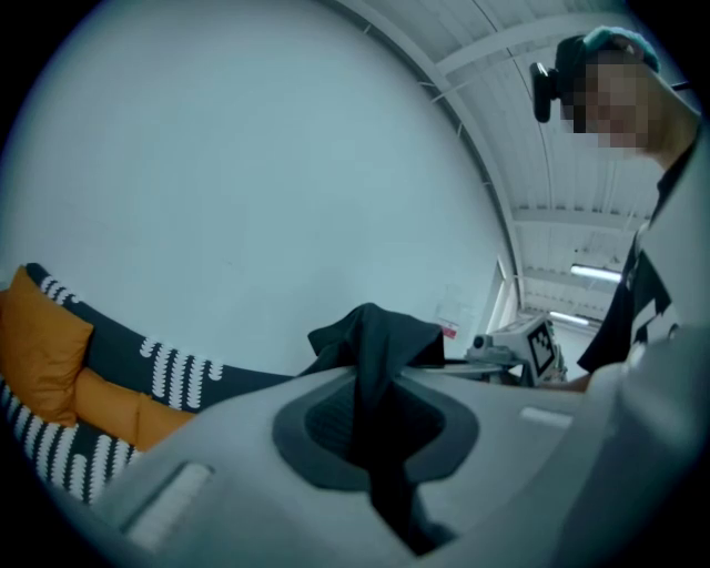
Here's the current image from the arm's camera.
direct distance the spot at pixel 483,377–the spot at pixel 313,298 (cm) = 60
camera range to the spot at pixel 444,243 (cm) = 109
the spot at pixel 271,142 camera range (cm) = 45
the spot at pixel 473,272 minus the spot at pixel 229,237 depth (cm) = 100
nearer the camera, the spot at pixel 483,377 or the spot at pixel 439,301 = spot at pixel 483,377
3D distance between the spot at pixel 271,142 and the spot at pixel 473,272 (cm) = 178
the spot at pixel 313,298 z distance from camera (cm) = 65
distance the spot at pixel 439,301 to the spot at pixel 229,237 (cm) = 126
